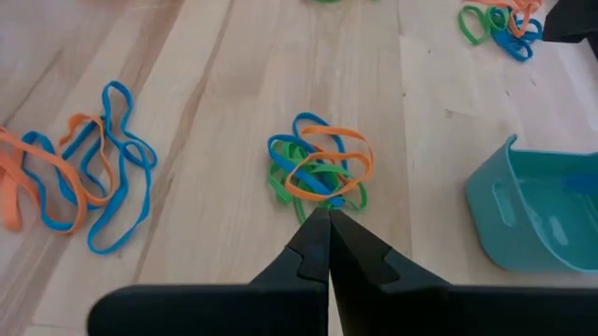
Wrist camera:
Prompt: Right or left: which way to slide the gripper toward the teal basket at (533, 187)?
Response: right

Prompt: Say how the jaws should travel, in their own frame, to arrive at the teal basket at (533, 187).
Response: right 20.8 cm, down 5.9 cm and forward 16.3 cm

